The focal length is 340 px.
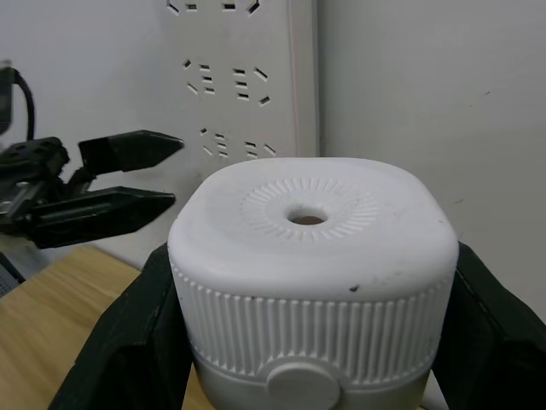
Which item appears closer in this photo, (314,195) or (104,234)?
(314,195)

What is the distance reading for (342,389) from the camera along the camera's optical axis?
0.060 metres

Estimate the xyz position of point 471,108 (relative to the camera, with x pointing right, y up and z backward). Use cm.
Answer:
(9.0, 4.3, -15.0)

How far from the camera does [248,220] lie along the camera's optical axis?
0.069 meters

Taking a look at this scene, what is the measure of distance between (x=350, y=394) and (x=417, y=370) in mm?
14

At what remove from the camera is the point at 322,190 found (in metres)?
0.081

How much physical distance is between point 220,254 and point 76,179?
0.217 meters

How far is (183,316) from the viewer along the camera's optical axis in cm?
6.8

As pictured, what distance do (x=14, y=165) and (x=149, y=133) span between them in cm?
8.2

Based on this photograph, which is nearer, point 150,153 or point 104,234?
point 104,234

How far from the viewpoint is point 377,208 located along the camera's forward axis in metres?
0.071

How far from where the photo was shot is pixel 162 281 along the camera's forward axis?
0.070 metres

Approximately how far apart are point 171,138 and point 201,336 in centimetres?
19.2

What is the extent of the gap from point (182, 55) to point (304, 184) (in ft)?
0.449

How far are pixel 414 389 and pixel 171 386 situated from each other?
0.048 metres

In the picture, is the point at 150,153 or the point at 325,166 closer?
the point at 325,166

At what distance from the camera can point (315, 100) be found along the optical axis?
169mm

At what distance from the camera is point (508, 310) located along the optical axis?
0.201ft

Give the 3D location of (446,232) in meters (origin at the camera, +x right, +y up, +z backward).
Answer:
(0.033, -0.006, -0.063)

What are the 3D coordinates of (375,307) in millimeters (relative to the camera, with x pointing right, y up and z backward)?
(17, -17, -54)

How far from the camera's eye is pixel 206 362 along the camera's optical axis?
0.215 ft

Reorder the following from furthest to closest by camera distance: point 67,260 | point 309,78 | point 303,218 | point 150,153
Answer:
1. point 67,260
2. point 150,153
3. point 309,78
4. point 303,218

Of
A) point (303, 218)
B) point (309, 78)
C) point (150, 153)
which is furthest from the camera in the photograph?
point (150, 153)
